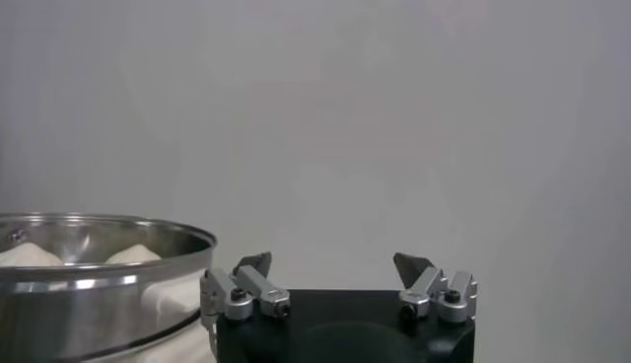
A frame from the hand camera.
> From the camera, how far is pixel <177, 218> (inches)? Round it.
Approximately 28 in.
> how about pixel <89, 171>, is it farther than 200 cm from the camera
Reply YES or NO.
NO.
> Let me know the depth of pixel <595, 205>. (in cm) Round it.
About 47 cm.
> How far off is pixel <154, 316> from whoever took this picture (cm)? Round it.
The depth is 28 cm.
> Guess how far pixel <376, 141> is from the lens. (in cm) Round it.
Around 59 cm.
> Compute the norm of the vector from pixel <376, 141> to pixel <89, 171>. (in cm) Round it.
roughly 72 cm
